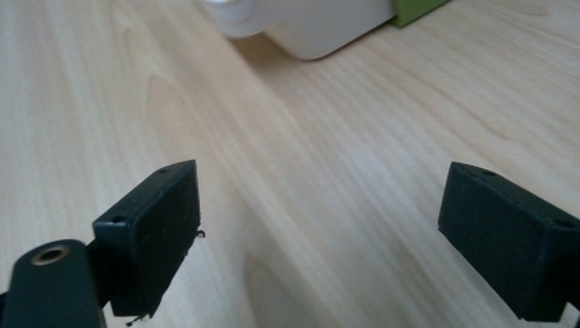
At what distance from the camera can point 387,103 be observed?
156 mm

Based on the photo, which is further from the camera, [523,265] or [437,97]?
[437,97]

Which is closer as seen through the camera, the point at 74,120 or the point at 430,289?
the point at 430,289

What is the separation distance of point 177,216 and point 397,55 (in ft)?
0.50

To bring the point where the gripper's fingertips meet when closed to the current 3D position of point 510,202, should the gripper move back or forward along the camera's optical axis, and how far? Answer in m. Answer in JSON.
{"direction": "back", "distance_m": 0.043}

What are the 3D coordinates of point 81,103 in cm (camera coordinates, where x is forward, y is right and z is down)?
(17.7, -12.5, -3.6)

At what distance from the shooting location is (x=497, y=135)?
0.14 metres

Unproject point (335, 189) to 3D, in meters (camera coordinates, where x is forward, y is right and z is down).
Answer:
(0.134, 0.021, 0.012)

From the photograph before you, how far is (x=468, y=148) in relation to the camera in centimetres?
13.8

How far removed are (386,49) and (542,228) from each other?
0.14 metres

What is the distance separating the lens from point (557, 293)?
6.3cm

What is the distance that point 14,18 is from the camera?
9.08 inches

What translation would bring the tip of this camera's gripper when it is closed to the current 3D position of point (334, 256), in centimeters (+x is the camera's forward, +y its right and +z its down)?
(0.7, 0.9, 3.1)

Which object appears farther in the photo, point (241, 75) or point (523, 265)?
point (241, 75)

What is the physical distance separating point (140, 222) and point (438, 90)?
154mm

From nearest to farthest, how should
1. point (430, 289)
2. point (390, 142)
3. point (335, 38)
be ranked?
point (430, 289) → point (390, 142) → point (335, 38)

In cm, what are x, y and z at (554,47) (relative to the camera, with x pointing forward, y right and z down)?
(16.5, 14.8, -6.5)

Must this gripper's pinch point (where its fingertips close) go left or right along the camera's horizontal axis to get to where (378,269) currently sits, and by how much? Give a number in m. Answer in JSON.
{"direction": "right", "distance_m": 0.026}

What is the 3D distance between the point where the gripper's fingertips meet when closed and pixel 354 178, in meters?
0.03

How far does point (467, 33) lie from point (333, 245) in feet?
0.50

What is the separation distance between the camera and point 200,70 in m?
0.18

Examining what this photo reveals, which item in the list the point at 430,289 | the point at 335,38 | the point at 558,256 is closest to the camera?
the point at 558,256

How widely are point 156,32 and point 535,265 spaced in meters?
0.23

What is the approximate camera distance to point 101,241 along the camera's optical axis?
0.202ft

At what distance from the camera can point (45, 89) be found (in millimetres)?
186

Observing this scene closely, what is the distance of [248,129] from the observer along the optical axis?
0.16m
